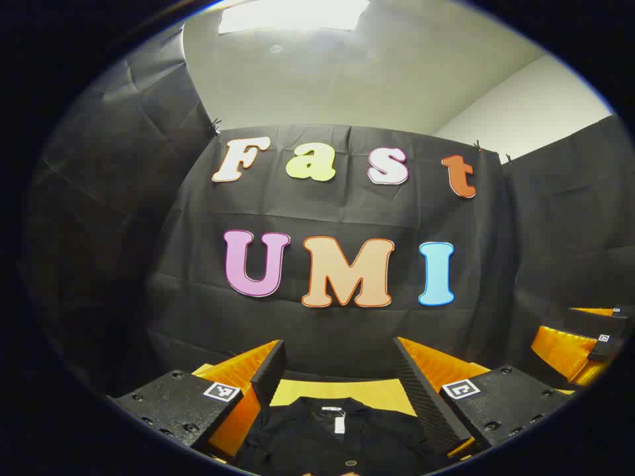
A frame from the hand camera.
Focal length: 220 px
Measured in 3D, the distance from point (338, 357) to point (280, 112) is 191.4 centimetres.
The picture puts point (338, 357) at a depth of 69.4 centimetres.
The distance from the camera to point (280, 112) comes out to 143.8 centimetres.
